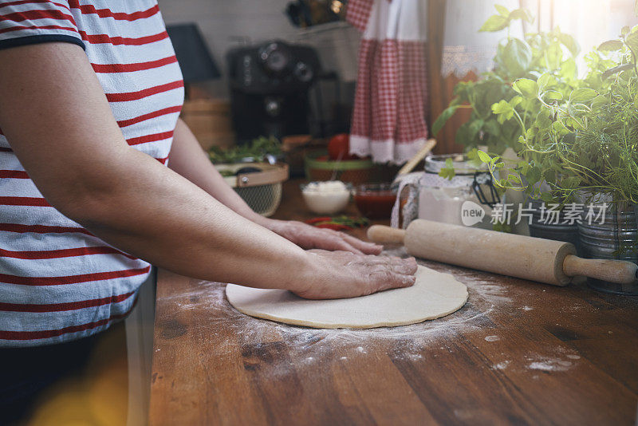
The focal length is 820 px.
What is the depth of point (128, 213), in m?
0.90
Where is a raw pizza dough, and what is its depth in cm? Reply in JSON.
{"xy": [357, 309], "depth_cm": 104.4}
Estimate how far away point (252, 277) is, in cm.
98.3
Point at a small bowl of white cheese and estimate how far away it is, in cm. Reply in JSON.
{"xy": [326, 196], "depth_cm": 156.3}
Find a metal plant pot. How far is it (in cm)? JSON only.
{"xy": [552, 226], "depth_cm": 115.2}
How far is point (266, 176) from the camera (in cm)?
151.5
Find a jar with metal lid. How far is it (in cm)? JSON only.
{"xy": [451, 193], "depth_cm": 126.3}
